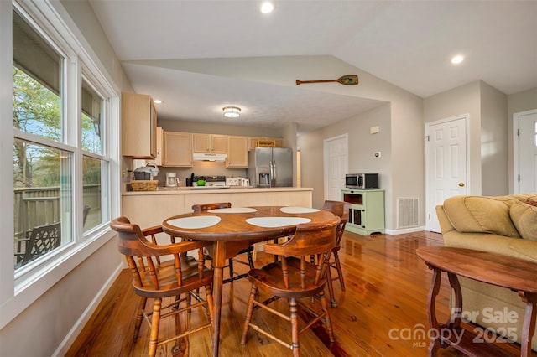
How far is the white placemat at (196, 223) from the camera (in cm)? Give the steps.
Opposite edges: (167, 223), (220, 220)
True size ≈ 38.0 cm
Size in pixels = sqrt((220 - 167)^2 + (223 - 220)^2) = 53 px
Focal length ≈ 230 px
Depth = focal length * true size / size in pixels = 230 * 38.0 / 53 = 164.9 cm
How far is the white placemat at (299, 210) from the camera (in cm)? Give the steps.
Opposite edges: (279, 210), (319, 210)
True size ≈ 37.7 cm
Size in pixels = 319 - 279 = 40 px
Depth = focal length * true size / size in pixels = 230 * 37.7 / 40 = 216.8 cm
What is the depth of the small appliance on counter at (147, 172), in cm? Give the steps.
Opposite edges: (132, 171), (159, 171)
True size ≈ 35.9 cm
Size in pixels = 159 - 132 = 27 px
Depth = focal length * true size / size in pixels = 230 * 35.9 / 27 = 305.8 cm
